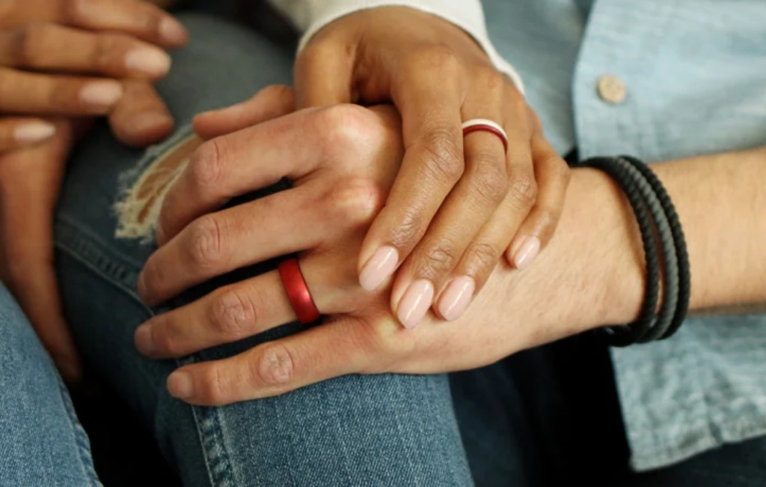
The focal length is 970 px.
Say how far the red silicone ring seen at (298,291) is from the black hair tie bracelet seen at (653,242). I need it in inches. Digits only.
=> 5
the red silicone ring vs the black hair tie bracelet seen at (653,242), which is bigger irl
=> black hair tie bracelet
How much distance separates the camera from the black hair tie bracelet seen at (653,242) (inches)? Digits only.
=> 13
